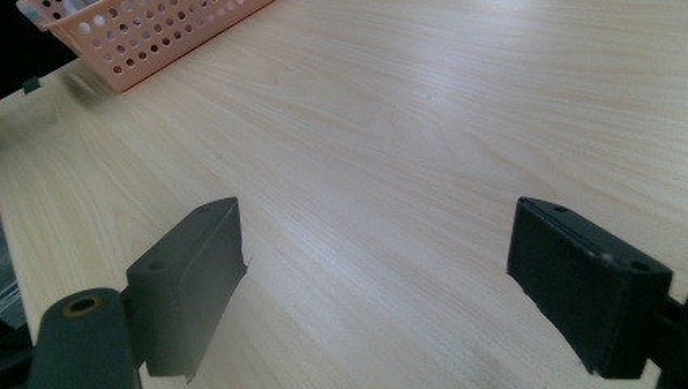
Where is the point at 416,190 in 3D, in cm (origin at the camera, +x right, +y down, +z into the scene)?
(4.2, -0.2, 20.3)

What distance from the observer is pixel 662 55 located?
0.741ft

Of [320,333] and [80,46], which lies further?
[80,46]

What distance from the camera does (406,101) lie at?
25.8 centimetres

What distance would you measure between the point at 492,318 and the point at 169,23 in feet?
1.403

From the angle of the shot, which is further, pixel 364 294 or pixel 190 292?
pixel 364 294

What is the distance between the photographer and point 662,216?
0.524 feet

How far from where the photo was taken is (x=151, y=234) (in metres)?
0.230

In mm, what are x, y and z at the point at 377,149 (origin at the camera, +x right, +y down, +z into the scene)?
(22, -29, 232)

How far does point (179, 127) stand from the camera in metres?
0.310

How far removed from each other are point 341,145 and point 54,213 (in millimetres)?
230

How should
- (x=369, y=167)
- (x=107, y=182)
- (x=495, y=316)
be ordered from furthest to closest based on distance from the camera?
(x=107, y=182)
(x=369, y=167)
(x=495, y=316)

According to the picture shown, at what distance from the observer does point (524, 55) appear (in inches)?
10.22

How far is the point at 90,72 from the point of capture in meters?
0.455

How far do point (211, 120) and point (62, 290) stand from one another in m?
0.162

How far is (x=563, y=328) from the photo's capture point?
0.079 m

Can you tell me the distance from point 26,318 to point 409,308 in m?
0.225
